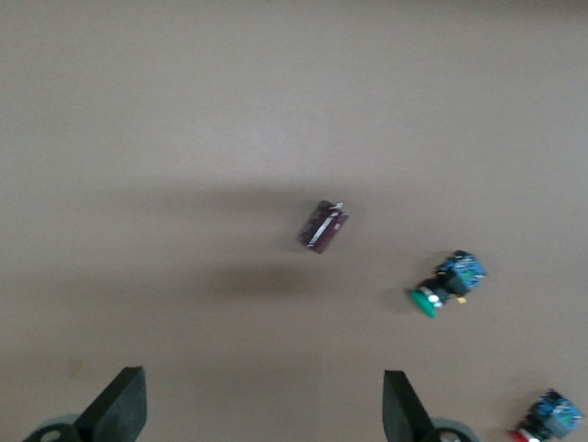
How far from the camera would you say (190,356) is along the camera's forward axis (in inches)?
18.06

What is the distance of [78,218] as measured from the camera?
430 millimetres

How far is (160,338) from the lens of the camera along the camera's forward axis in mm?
454

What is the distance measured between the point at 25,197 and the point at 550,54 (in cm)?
57.7

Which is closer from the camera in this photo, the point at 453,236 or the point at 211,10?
the point at 211,10

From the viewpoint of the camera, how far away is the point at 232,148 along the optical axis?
0.428 meters

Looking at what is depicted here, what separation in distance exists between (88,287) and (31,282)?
6.1 cm

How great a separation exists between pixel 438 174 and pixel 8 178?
1.500 ft

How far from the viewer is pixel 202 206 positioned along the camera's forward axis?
17.13 inches

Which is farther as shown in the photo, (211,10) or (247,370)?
(247,370)

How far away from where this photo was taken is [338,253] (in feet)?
1.477

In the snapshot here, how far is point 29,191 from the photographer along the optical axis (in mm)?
424

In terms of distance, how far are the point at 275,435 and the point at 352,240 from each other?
0.253 metres

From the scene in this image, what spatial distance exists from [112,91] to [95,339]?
0.889 feet

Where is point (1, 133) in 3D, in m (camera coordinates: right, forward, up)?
(-0.300, 0.415, 0.090)

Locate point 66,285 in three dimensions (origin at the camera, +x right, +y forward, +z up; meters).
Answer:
(-0.250, 0.440, -0.071)

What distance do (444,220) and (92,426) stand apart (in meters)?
0.411

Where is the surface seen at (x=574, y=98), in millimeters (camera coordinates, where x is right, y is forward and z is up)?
(306, 439, 133)

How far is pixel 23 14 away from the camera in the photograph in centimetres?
40.0

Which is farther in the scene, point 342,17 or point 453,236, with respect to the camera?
point 453,236

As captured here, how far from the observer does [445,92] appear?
431mm
